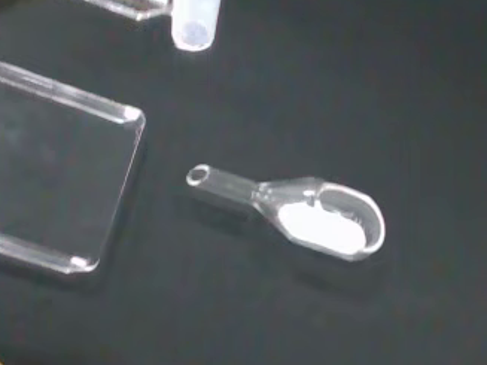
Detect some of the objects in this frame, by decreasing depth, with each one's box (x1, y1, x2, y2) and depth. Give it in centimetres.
- glass weighing scoop: [186, 164, 386, 261], 47.7 cm
- white powder: [277, 201, 366, 255], 47.4 cm
- clear glass tube: [188, 165, 259, 207], 46.6 cm

